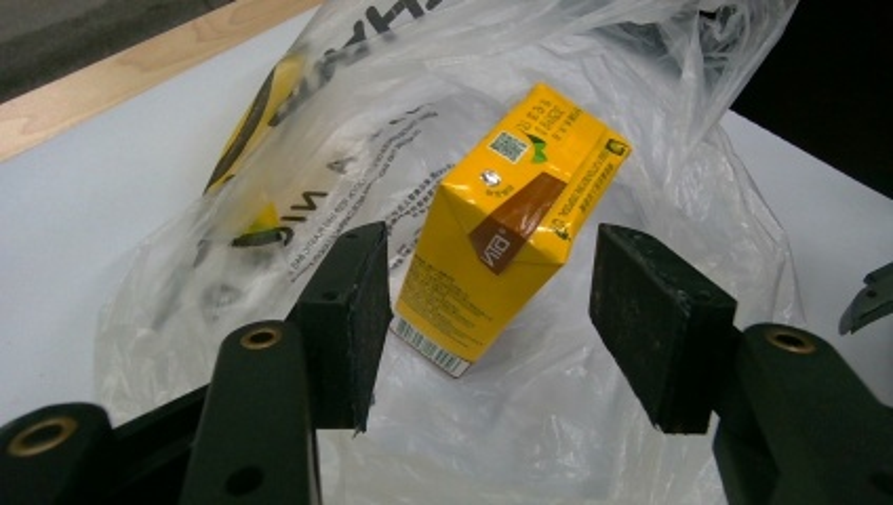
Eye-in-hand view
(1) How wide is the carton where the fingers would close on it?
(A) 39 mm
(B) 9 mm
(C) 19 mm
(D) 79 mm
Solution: A
